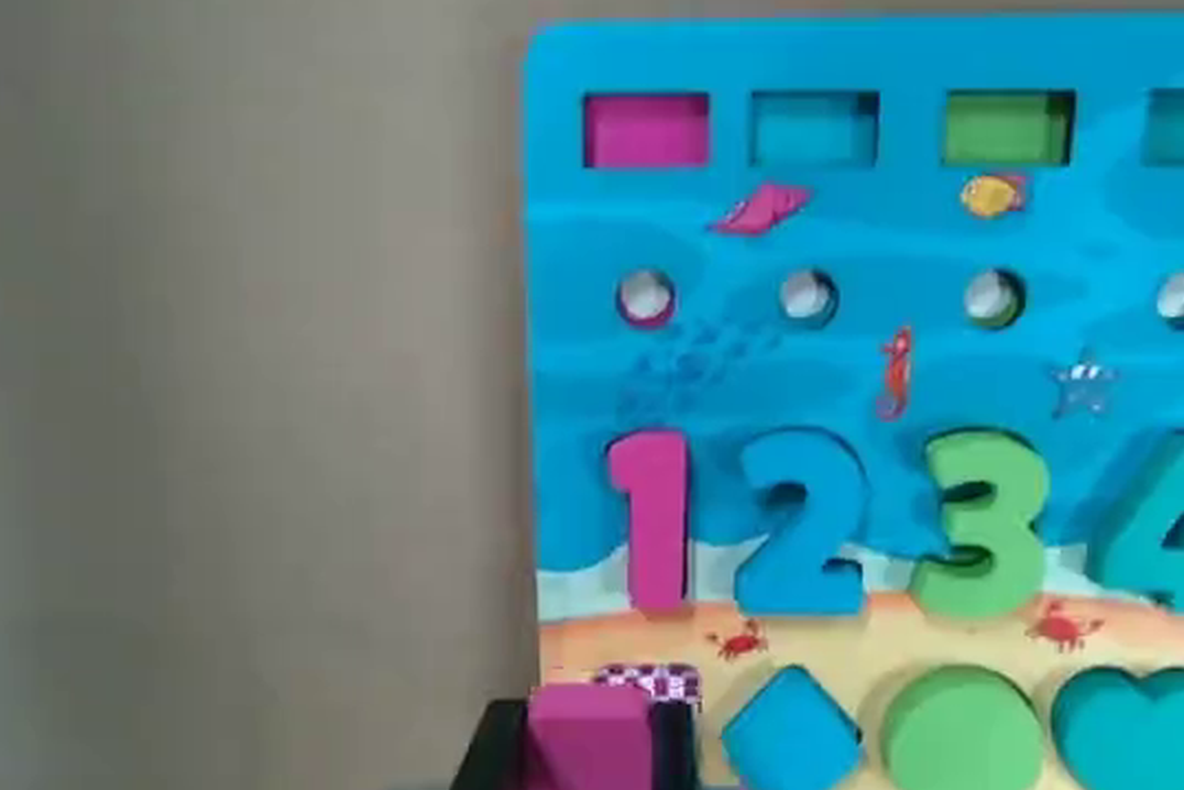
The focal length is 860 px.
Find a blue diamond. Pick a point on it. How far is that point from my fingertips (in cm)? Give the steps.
Where the fingertips would meet: at (592, 747), depth ~ 15.6 cm
Blue diamond: at (793, 738), depth ~ 18.8 cm
Forward = object depth - fingertip depth = 18.8 - 15.6 = 3.2 cm
Right of the fingertips ~ 4.3 cm
Down from the fingertips ~ 0.9 cm
Total distance = sqrt(forward**2 + right**2 + down**2) = sqrt(3.2**2 + 4.3**2 + 0.9**2) = 5.4 cm
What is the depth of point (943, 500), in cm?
17.8
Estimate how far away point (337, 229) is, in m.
0.180
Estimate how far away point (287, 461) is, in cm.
19.1
